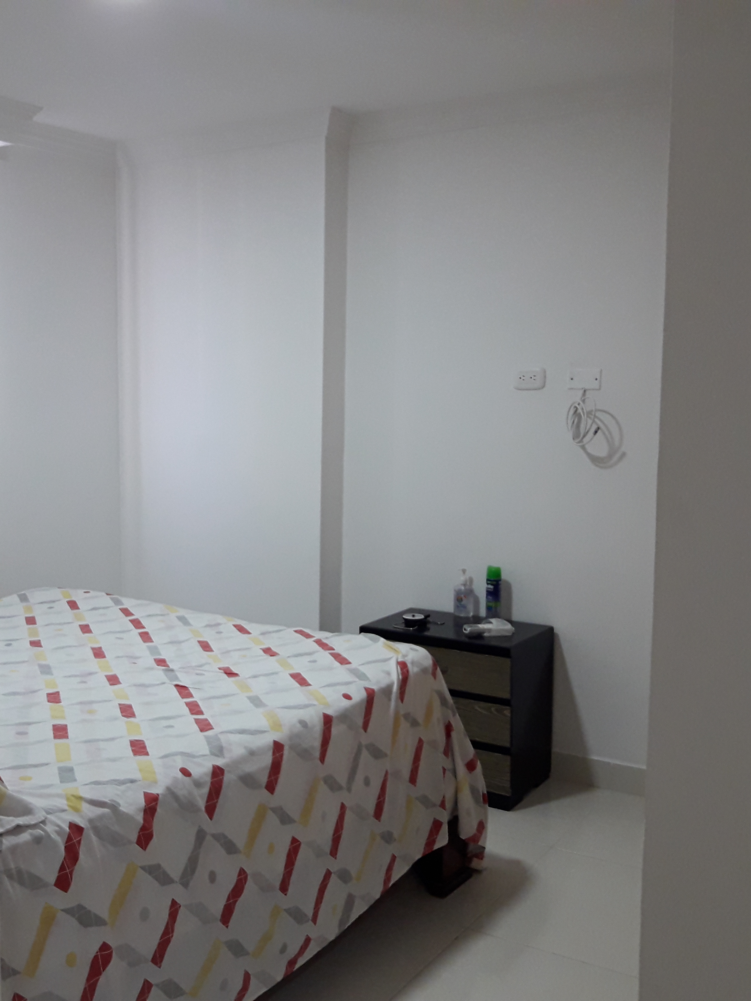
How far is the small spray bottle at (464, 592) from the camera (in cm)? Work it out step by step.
Opposite edges: (464, 568), (464, 623)
True size ≈ 20.0 cm
Apparent size = 623 - 568 = 55 px
Focal length ≈ 1080 px
Depth = focal length * true size / apparent size = 1080 * 20.0 / 55 = 392.7 cm
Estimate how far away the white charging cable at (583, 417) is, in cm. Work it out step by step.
Opposite edges: (582, 389), (593, 437)
True size ≈ 16.4 cm
Apparent size = sqrt((593 - 582)^2 + (437 - 389)^2) = 49 px
Depth = focal length * true size / apparent size = 1080 * 16.4 / 49 = 361.5 cm
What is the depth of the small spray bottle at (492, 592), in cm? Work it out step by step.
Opposite edges: (494, 565), (492, 618)
True size ≈ 18.6 cm
Apparent size = sqrt((494 - 492)^2 + (618 - 565)^2) = 53 px
Depth = focal length * true size / apparent size = 1080 * 18.6 / 53 = 379.0 cm
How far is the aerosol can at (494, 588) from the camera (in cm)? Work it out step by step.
Opposite edges: (494, 565), (493, 618)
True size ≈ 18.7 cm
Apparent size = sqrt((494 - 493)^2 + (618 - 565)^2) = 53 px
Depth = focal length * true size / apparent size = 1080 * 18.7 / 53 = 381.1 cm
